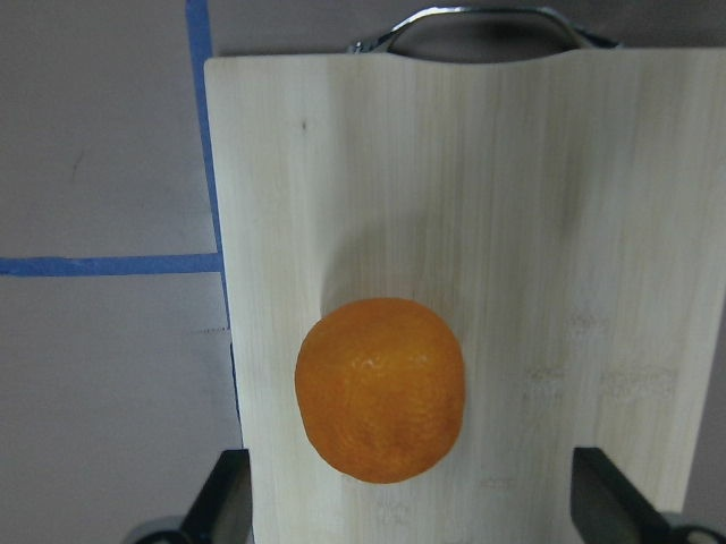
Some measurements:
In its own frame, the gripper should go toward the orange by 0.008 m left and 0.018 m up.
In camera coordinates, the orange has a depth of 0.194 m.
